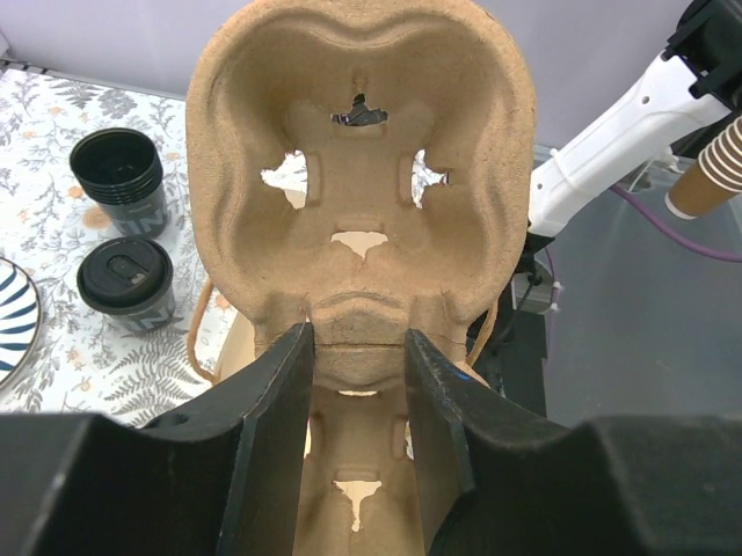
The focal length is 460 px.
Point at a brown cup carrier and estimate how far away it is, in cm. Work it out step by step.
Position in the image: (286, 66)
Endpoints: (211, 278), (508, 278)
Size in pixels = 508 - 211 = 297 px
Real size: about 9.5 cm
Distance from the camera = focal length * real size / size in pixels = 460 * 9.5 / 297 = 14.7 cm
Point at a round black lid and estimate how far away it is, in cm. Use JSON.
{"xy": [124, 272], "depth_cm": 45.0}
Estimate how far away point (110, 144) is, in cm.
52.3
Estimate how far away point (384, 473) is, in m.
0.189
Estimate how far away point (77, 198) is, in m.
0.606
